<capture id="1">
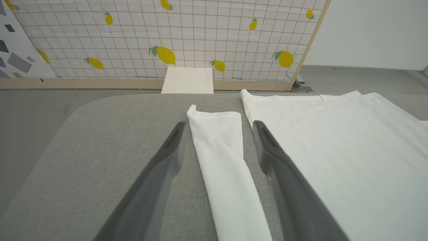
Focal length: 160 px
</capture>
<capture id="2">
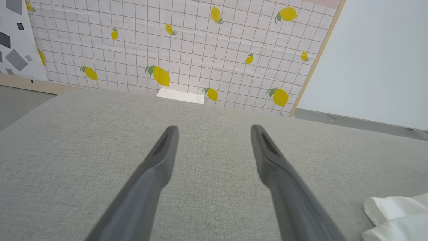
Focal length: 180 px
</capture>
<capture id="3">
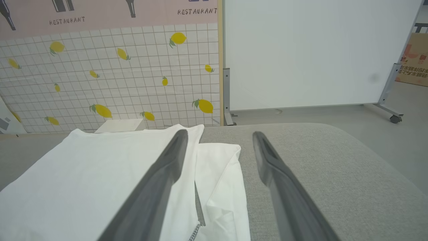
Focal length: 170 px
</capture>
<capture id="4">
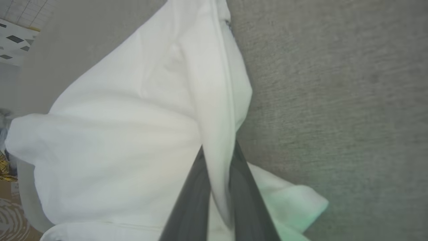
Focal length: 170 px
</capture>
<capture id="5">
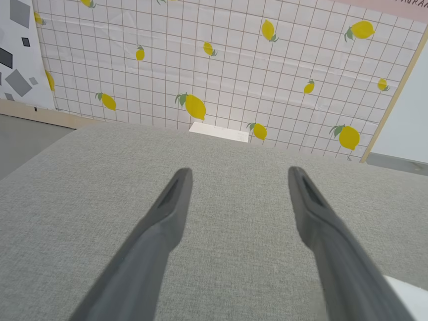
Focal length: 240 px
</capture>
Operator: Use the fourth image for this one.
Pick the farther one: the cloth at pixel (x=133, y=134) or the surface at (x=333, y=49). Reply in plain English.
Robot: Given the cloth at pixel (x=133, y=134) and the surface at (x=333, y=49), the farther one from the lens is the cloth at pixel (x=133, y=134).
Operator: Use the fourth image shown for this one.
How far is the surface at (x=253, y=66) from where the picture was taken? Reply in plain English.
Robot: In camera coordinates, the surface at (x=253, y=66) has a depth of 10.4 cm.
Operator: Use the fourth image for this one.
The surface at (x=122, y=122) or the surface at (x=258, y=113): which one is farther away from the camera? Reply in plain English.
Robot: Out of the surface at (x=122, y=122) and the surface at (x=258, y=113), the one further from the camera is the surface at (x=122, y=122).
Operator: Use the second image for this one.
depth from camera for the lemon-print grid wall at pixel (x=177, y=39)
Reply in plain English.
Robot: The z-distance from the camera to the lemon-print grid wall at pixel (x=177, y=39) is 78.2 cm.
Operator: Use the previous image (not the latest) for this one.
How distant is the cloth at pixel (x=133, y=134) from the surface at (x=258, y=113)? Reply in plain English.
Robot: The distance of the surface at (x=258, y=113) from the cloth at pixel (x=133, y=134) is about 10.4 cm.
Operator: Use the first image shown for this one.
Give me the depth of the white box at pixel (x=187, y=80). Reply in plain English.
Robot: In camera coordinates, the white box at pixel (x=187, y=80) has a depth of 76.6 cm.
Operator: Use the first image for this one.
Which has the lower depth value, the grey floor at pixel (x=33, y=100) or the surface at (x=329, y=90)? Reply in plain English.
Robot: From the camera's viewpoint, the closer of the grey floor at pixel (x=33, y=100) and the surface at (x=329, y=90) is the grey floor at pixel (x=33, y=100).
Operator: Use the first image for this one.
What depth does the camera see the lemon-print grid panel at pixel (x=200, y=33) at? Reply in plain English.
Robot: The camera's distance to the lemon-print grid panel at pixel (x=200, y=33) comes out to 71.7 cm.
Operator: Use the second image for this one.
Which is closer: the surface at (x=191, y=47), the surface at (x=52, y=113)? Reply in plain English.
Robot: Out of the surface at (x=191, y=47) and the surface at (x=52, y=113), closest to the camera is the surface at (x=52, y=113).
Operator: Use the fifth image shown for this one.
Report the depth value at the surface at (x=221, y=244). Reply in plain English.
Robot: The estimated depth of the surface at (x=221, y=244) from the camera is 23.8 cm.
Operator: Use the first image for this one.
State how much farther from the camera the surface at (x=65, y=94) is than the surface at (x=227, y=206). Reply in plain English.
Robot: Compared with the surface at (x=227, y=206), the surface at (x=65, y=94) is farther from the lens by 65.9 cm.
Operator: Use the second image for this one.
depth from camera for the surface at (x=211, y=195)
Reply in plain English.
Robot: Relative to the camera, the surface at (x=211, y=195) sits at a depth of 21.4 cm.
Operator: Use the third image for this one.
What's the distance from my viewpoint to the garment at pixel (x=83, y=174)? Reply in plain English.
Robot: From the look of it, the garment at pixel (x=83, y=174) is 30.6 cm from the camera.
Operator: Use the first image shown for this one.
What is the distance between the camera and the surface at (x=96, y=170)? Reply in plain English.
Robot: Looking through the camera, the surface at (x=96, y=170) is about 23.8 cm away.
